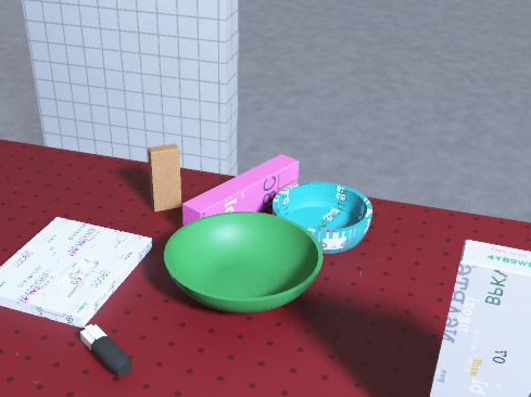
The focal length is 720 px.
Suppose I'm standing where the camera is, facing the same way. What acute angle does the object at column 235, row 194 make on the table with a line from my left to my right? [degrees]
49°

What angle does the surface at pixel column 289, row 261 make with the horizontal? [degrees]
37°

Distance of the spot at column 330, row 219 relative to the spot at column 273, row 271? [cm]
8.7 cm

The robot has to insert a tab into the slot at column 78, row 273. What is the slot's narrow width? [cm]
1.4 cm

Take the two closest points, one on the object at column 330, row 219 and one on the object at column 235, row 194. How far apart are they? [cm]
1.3 cm

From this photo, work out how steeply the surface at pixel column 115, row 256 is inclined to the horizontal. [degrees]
0°

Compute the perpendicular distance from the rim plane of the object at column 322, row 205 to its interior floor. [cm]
1.9 cm

